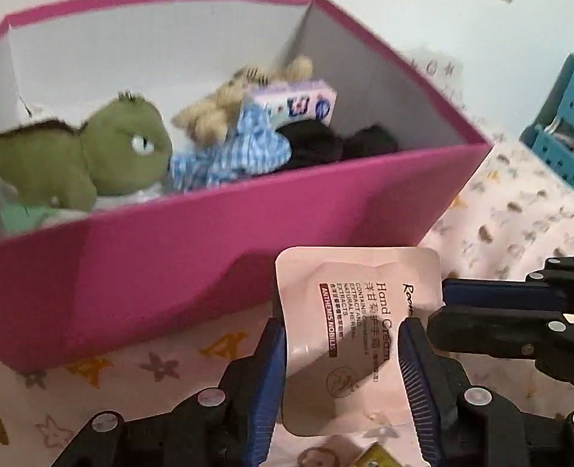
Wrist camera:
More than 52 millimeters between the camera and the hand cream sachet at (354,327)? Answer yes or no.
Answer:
yes
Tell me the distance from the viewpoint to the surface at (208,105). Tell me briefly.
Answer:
Somewhere near 288 millimeters.
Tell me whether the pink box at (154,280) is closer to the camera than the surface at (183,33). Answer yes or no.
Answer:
yes
